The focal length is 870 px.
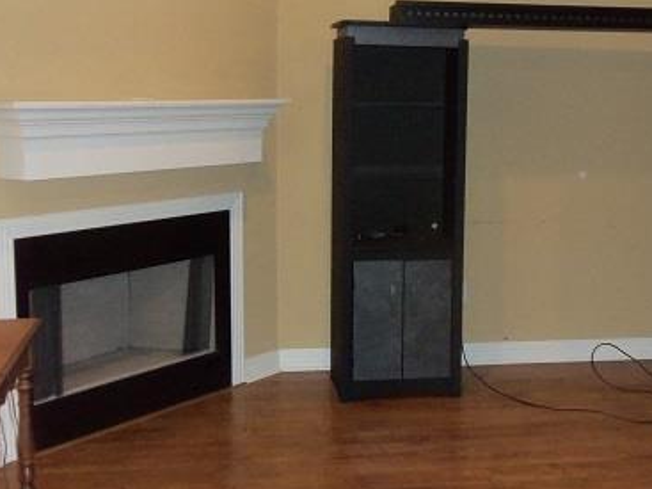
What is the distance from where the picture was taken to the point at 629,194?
469 cm

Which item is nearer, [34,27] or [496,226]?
[34,27]

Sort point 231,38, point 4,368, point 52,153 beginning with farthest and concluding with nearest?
1. point 231,38
2. point 52,153
3. point 4,368

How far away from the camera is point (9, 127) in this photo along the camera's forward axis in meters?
3.32

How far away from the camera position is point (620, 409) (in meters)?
4.12

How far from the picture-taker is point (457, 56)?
408cm

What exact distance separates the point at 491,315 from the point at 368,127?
49.6 inches

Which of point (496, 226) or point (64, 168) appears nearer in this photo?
point (64, 168)

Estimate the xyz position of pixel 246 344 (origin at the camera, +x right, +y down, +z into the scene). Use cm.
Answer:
(-40, 50, 451)

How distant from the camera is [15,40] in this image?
11.2ft

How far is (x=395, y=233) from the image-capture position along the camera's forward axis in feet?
14.5

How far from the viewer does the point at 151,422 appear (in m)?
4.06

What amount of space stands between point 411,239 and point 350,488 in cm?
138

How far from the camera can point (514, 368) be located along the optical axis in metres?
4.71

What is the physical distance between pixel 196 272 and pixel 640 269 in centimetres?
242

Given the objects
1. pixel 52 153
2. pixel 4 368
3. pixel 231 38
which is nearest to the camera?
pixel 4 368

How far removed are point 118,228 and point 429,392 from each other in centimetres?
168

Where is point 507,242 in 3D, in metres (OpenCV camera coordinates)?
(0.98, -0.01, 4.67)

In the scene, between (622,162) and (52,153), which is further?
(622,162)

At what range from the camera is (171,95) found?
12.9 feet

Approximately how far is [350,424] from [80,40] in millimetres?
2034

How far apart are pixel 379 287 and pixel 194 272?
0.91 metres

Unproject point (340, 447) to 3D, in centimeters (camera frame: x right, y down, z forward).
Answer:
(6, 85, 375)
